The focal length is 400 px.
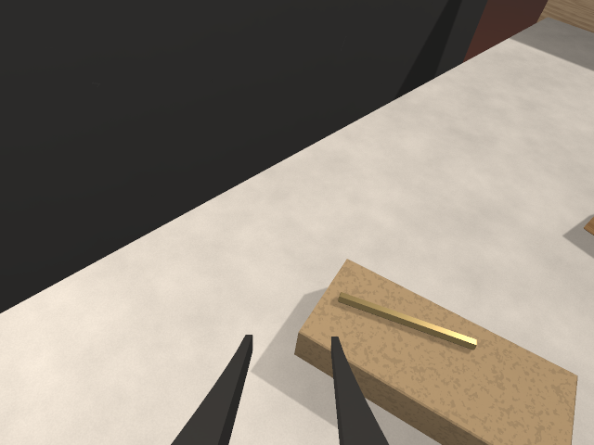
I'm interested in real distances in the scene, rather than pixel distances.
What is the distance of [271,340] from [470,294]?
136 mm

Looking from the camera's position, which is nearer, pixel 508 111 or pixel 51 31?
pixel 51 31

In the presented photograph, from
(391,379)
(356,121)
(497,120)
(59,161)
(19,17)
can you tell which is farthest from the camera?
(497,120)

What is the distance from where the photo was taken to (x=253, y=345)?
0.752ft

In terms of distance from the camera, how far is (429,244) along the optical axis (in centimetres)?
29.4

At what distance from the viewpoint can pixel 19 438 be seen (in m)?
0.188

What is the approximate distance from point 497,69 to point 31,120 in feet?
1.672

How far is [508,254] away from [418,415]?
15.4 centimetres

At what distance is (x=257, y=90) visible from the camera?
0.437 metres

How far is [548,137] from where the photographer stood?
407 millimetres

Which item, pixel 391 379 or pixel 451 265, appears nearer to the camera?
pixel 391 379

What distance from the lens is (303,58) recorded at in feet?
1.513

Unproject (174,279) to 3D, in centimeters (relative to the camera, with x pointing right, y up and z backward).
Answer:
(-7.8, -3.6, -25.4)

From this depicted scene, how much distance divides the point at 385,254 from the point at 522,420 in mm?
127

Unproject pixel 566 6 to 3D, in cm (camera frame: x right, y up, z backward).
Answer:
(42.6, 34.1, -63.5)

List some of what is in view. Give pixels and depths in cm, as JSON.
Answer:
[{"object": "box", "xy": [438, 369], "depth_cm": 20.0}]

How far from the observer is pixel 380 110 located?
41.4 centimetres

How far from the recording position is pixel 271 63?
16.86 inches
